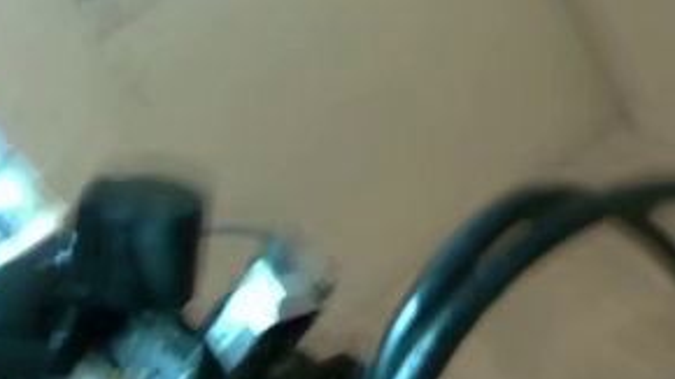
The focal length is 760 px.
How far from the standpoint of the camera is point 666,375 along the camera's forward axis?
2.260ft

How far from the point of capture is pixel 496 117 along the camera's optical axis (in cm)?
111.0

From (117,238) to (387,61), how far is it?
0.706m

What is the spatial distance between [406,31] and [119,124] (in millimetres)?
406

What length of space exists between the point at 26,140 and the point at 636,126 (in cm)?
83.9

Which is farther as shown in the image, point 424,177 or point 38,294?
point 424,177

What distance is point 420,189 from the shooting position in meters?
1.116

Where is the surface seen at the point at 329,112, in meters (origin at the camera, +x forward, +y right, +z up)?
(1.056, -0.010, 0.107)

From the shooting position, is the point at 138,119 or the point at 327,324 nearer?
the point at 138,119

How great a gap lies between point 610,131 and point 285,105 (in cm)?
48.4

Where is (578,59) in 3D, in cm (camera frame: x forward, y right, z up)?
(111.1, 36.1, 19.5)

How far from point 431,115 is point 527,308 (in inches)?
12.96

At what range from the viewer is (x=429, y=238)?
1141 millimetres

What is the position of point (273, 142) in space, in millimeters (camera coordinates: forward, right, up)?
(1052, -87, 65)

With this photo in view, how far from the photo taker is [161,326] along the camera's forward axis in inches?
16.49

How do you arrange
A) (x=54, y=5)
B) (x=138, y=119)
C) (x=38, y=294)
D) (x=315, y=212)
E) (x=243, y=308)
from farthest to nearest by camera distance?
1. (x=315, y=212)
2. (x=138, y=119)
3. (x=54, y=5)
4. (x=38, y=294)
5. (x=243, y=308)

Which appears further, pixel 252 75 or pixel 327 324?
pixel 327 324

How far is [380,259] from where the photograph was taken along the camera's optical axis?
1.132 meters

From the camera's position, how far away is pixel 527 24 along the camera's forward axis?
107.9cm

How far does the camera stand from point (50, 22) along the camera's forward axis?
94.6 centimetres

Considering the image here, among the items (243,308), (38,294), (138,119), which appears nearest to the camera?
(243,308)

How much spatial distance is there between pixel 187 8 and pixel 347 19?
0.212 meters

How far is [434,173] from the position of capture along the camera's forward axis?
43.83 inches
